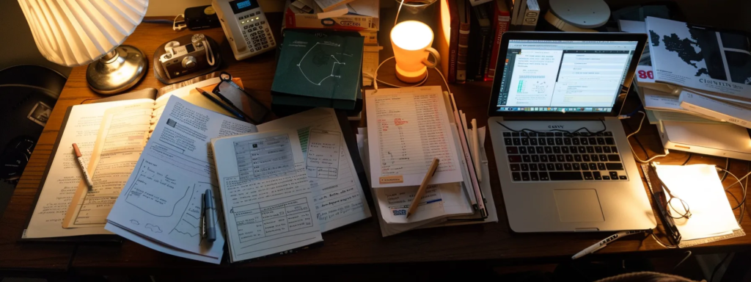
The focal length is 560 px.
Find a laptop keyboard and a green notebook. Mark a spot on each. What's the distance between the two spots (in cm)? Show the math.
Laptop keyboard: pixel (563, 157), depth ≈ 112.6 cm
Green notebook: pixel (318, 69), depth ≈ 113.8 cm
Gap in the image plane ≈ 52.3 cm
Depth gap = 113.8 - 112.6 = 1.2 cm
Distance = sqrt(gap in the image plane^2 + depth gap^2) = sqrt(52.3^2 + 1.2^2) = 52.3 cm
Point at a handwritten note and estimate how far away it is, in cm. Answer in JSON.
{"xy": [176, 181], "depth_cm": 102.5}
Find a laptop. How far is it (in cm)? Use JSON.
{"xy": [567, 131], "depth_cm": 116.0}
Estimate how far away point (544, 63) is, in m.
1.100
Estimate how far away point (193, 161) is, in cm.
105.9
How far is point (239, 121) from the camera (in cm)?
115.0
